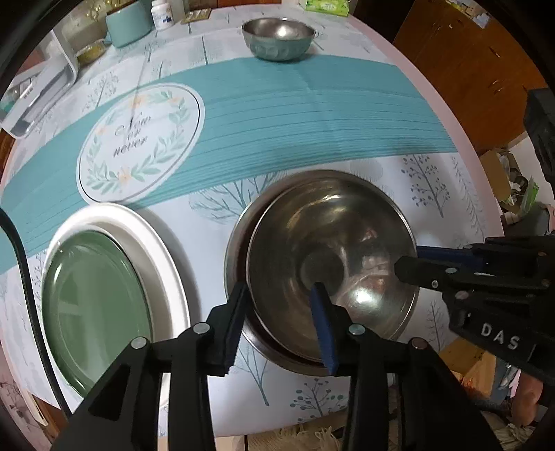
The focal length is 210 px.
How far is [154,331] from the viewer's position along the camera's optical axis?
144mm

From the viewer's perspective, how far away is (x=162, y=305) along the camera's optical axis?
15.6cm

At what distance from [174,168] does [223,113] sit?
0.291 feet

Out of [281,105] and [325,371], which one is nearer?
[325,371]

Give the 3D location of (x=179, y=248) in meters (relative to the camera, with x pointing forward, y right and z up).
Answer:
(0.182, -0.088, -0.012)

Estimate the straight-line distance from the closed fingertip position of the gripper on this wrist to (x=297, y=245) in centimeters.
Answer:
4.0

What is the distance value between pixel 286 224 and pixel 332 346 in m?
0.088

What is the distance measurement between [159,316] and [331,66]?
1.331 feet

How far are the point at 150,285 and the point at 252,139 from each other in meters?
0.177

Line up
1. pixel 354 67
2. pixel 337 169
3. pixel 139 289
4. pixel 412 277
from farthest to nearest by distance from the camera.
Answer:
pixel 354 67, pixel 337 169, pixel 139 289, pixel 412 277

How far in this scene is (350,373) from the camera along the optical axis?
6.5 centimetres

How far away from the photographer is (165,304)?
156mm

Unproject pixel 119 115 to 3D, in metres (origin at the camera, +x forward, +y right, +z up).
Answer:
(0.211, -0.227, 0.174)

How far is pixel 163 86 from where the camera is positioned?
0.226 metres

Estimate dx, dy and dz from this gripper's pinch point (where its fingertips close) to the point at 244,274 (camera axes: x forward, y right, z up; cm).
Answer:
(0.0, -2.0, 1.0)

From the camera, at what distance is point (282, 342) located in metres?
0.118

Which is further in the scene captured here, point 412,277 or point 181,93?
point 181,93

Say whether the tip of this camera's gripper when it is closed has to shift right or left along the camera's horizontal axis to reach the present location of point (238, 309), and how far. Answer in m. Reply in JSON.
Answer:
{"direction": "left", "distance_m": 0.017}

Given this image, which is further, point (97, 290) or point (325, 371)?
point (97, 290)

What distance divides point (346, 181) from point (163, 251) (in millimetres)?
155

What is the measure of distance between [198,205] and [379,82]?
1.134 ft

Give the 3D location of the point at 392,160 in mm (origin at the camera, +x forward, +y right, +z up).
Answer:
(223, 142, 92)

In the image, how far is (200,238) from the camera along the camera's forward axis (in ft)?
0.609

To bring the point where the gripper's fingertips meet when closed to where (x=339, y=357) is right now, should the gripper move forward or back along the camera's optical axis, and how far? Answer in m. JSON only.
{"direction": "back", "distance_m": 0.064}

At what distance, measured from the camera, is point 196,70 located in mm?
237

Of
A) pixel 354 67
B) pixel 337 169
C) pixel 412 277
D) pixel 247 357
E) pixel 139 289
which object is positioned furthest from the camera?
pixel 354 67

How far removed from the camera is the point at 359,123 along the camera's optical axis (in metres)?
0.232
